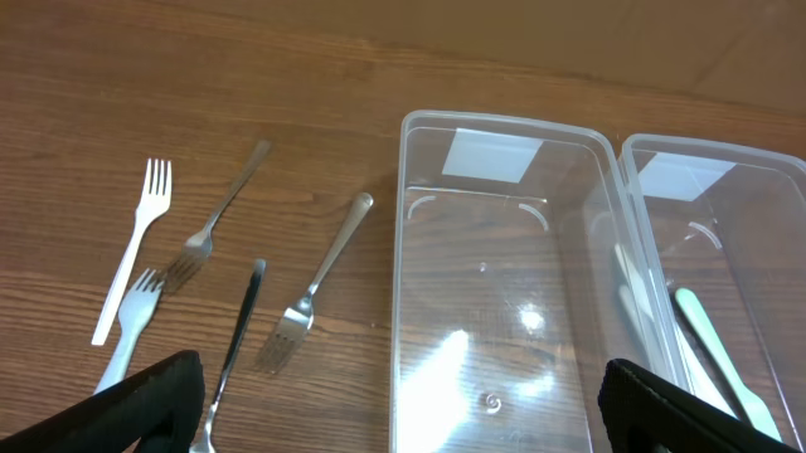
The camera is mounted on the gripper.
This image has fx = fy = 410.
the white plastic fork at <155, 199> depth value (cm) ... 38.3
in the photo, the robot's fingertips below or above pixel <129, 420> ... above
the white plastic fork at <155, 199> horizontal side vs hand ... left
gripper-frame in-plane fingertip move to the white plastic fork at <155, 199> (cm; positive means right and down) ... [-23.5, 7.3]
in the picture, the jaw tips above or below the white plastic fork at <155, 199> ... below
